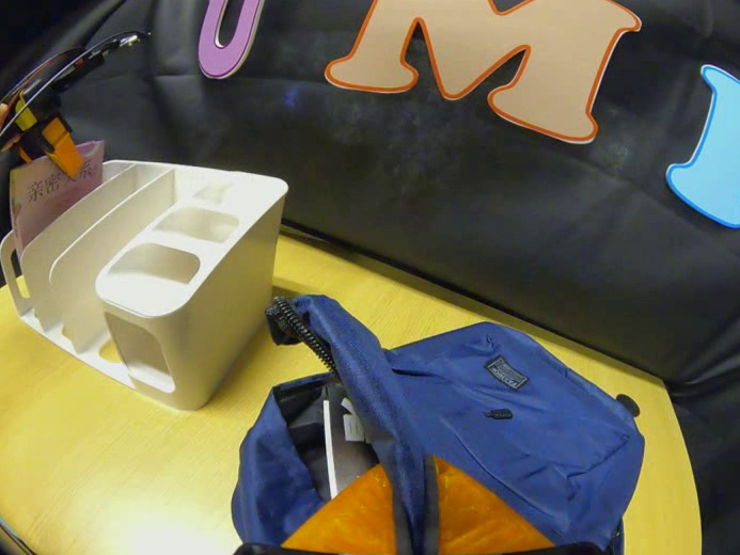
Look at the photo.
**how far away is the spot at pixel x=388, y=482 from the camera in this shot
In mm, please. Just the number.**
106

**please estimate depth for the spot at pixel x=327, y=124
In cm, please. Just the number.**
45.8

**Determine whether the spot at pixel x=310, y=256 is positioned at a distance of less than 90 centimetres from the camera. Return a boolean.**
True

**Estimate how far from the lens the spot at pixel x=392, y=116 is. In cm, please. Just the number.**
41.9

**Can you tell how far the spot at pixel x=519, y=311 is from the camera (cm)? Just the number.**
53.7

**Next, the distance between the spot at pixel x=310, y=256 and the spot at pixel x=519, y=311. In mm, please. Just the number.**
374

